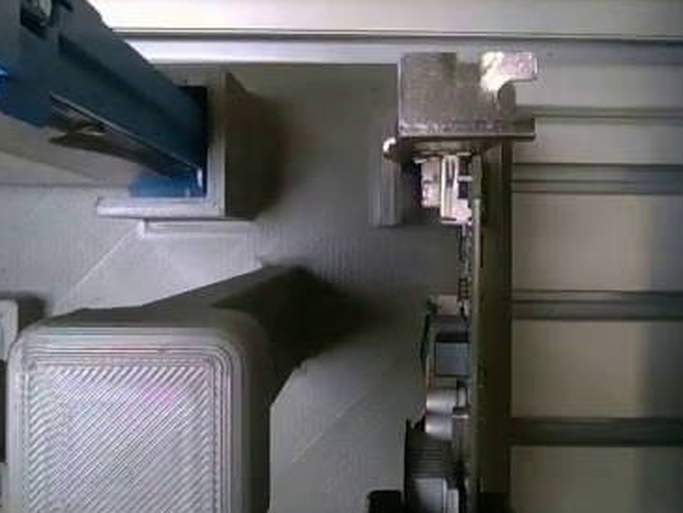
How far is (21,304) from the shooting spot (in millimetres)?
219

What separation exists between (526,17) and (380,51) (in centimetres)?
4.6

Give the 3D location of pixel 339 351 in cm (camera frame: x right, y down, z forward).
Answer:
(0.0, 2.8, 22.2)

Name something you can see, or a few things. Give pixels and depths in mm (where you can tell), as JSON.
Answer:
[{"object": "gpu", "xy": [491, 317]}, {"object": "gray ribbed block", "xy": [130, 439], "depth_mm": 83}]

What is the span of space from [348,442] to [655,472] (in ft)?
0.314

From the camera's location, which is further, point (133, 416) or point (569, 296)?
point (569, 296)

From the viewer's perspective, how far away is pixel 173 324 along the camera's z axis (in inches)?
3.33

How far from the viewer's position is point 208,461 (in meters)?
0.082

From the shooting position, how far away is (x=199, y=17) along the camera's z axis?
0.229 meters

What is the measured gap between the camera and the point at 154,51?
0.230m

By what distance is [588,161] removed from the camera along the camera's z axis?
8.80 inches

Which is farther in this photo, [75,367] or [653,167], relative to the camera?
[653,167]

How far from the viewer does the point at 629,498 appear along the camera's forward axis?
22.5 cm

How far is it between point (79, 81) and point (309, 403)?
0.440ft

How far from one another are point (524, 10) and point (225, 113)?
103mm

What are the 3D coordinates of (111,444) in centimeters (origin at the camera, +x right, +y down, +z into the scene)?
(-2.5, 2.1, 8.3)

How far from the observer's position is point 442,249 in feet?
0.721

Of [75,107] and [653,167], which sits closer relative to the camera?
[75,107]
